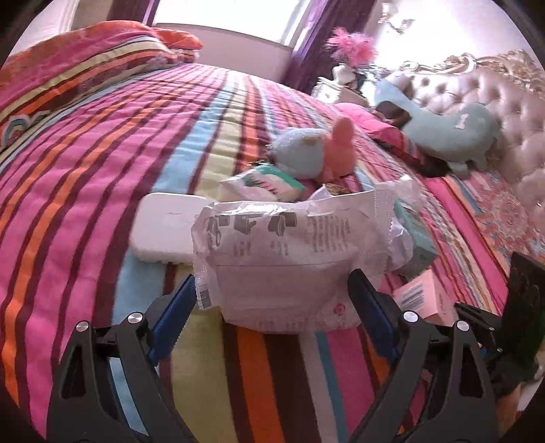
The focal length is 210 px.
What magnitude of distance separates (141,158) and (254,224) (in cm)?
16.3

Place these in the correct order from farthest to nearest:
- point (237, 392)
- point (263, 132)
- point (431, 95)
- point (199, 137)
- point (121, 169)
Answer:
point (431, 95) > point (263, 132) > point (199, 137) > point (121, 169) > point (237, 392)

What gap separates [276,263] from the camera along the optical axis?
0.323 ft

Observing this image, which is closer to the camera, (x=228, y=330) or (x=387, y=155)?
(x=228, y=330)

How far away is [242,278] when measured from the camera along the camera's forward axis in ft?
0.331

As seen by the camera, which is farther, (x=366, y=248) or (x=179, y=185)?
(x=179, y=185)

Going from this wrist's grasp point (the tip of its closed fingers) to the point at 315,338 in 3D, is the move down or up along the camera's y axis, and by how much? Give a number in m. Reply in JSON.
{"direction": "down", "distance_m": 0.043}

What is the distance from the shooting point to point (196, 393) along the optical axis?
7.7 cm

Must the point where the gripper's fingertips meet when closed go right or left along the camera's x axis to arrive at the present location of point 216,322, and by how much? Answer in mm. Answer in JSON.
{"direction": "left", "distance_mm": 33}

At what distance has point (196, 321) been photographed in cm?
10.7

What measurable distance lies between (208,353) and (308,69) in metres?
2.481

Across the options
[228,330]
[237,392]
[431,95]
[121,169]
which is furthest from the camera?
[431,95]

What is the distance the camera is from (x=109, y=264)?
0.103 m

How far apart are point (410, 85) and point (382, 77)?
1.185 ft

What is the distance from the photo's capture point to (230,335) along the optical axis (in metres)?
0.108

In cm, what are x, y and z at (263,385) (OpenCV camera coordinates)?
(-0.5, 9.2, 9.2)

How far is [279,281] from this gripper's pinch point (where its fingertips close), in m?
0.030

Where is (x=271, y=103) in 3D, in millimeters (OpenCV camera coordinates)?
(-2, -323, 506)

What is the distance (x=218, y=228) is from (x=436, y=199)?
2.481 feet

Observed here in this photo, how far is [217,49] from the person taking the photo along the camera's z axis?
5.401ft

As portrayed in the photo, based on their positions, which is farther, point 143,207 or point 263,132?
point 263,132

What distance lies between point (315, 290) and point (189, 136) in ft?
0.767

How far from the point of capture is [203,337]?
0.102 metres

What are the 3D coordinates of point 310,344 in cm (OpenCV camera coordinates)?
(2.5, 8.0, 11.9)

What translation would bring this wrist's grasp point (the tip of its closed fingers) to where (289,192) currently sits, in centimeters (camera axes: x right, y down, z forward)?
(1.5, -6.1, 5.2)

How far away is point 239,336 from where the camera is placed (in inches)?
4.32

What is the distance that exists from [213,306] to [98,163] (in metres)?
0.179
